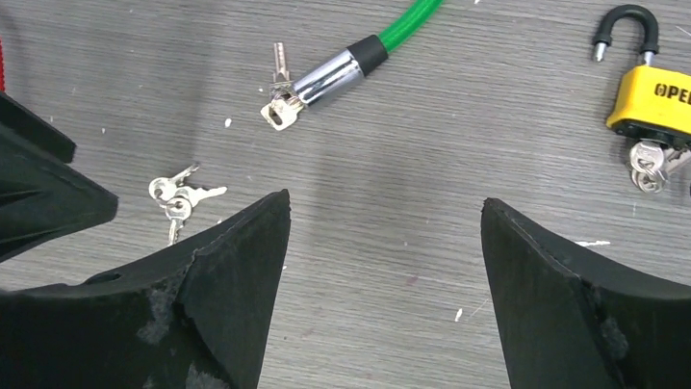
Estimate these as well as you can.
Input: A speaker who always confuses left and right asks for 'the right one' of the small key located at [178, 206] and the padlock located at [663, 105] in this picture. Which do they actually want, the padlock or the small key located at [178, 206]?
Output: The small key.
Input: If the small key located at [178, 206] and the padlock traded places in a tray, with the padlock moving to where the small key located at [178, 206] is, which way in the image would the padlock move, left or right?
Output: Left.
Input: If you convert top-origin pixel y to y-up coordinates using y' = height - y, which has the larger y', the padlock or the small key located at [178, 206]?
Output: The padlock.
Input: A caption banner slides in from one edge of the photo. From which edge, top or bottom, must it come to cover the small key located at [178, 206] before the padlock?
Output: Bottom.
